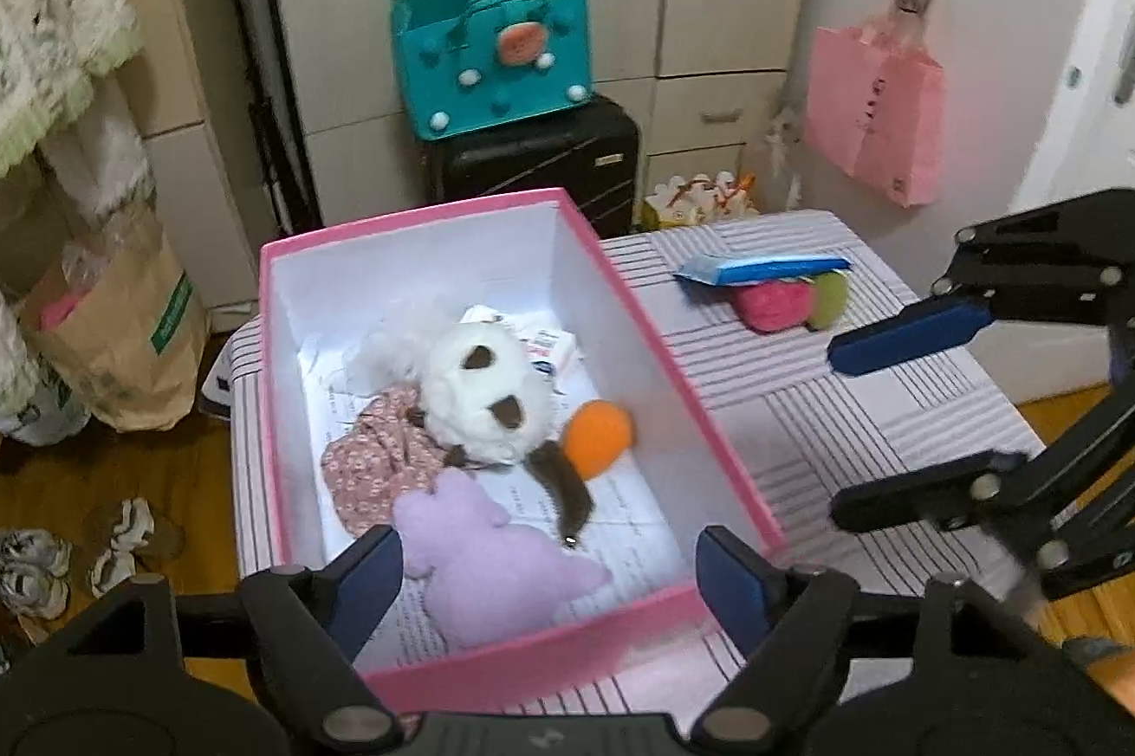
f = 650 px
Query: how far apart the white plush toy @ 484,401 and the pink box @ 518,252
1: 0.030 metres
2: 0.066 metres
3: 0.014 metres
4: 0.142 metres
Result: 4
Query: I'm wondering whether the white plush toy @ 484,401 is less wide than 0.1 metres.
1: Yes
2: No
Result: 1
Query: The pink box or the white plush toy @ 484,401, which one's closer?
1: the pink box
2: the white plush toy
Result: 2
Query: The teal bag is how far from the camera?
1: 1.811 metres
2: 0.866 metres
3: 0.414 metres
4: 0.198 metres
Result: 2
